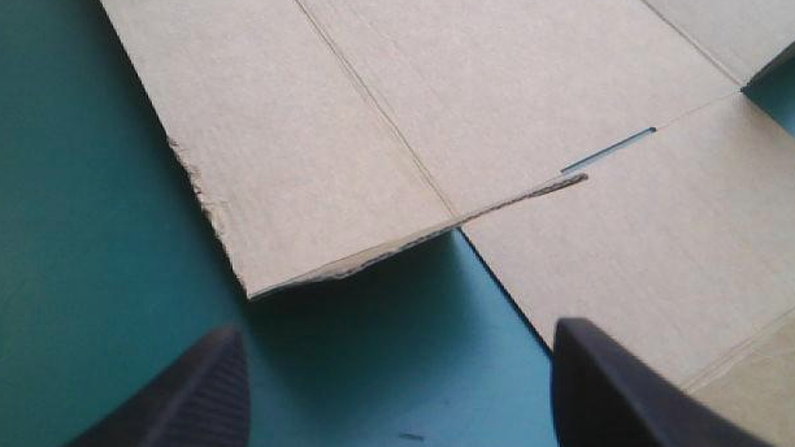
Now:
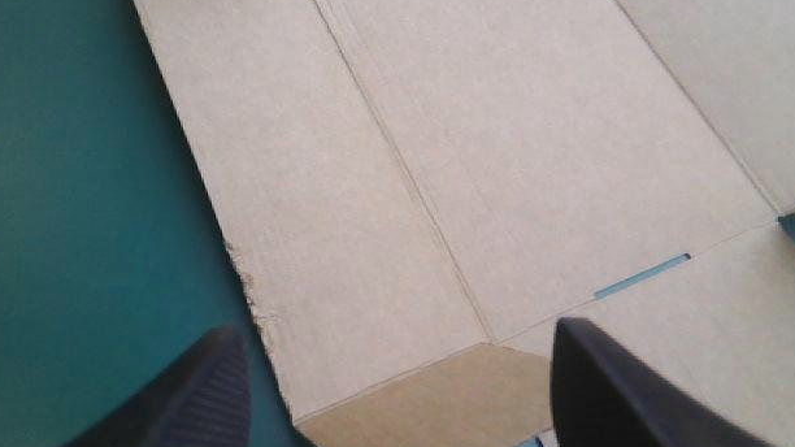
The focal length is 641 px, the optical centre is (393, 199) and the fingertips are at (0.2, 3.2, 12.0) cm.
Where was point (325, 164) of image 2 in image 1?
[272, 72]
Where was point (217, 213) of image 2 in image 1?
[159, 113]
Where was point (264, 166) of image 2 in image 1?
[207, 74]
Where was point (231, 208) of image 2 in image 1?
[174, 109]
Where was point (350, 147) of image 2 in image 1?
[297, 58]
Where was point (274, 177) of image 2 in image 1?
[218, 83]
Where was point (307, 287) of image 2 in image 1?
[258, 177]
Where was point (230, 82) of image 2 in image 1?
[170, 5]
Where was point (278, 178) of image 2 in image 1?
[223, 84]
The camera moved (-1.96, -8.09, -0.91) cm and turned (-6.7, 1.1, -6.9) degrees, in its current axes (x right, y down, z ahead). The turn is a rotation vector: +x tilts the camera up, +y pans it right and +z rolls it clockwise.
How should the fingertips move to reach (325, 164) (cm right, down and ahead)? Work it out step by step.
Same point in image 1: (272, 72)
Lens distortion: small
Corrected for the turn = (272, 72) rotated by (6.7, -1.1, 6.9) degrees = (276, -24)
Disparity in y = -24 - 164 = -188 px
Pixels from centre = -24 - 199 = -223 px
Depth = (focal length * move down - pixels from centre * move ahead) / disparity = (641 * (-8.09) - (-223) * (-0.91)) / (-188) = (-5185.69 - 202.93) / (-188) = -5388.62 / (-188) = 28.7 cm
Right of the camera = (x - centre x) * depth / focal length = (325 - 393) * 28.7 / 641 = -3.0 cm
Down from the camera = (y - centre y) * depth / focal length = (164 - 199) * 28.7 / 641 = -1.6 cm
Offset = (right, down, depth) - fingertips = (-3.0, -1.6, 28.7) - (0.2, 3.2, 12.0) = (-3.2, -4.8, 16.7) cm
Between the fingers? no
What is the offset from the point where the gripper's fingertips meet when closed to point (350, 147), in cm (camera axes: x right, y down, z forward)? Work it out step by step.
Same point in image 1: (297, 58)
Lens distortion: small
Corrected for the turn = (297, 58) rotated by (6.7, -1.1, 6.9) degrees = (304, -35)
Disparity in y = -35 - 147 = -182 px
Pixels from centre = -35 - 199 = -234 px
Depth = (focal length * move down - pixels from centre * move ahead) / disparity = (641 * (-8.09) - (-234) * (-0.91)) / (-182) = (-5185.69 - 212.94) / (-182) = -5398.63 / (-182) = 29.7 cm
Right of the camera = (x - centre x) * depth / focal length = (350 - 393) * 29.7 / 641 = -2.0 cm
Down from the camera = (y - centre y) * depth / focal length = (147 - 199) * 29.7 / 641 = -2.4 cm
Offset = (right, down, depth) - fingertips = (-2.0, -2.4, 29.7) - (0.2, 3.2, 12.0) = (-2.2, -5.6, 17.7) cm
Between the fingers? no
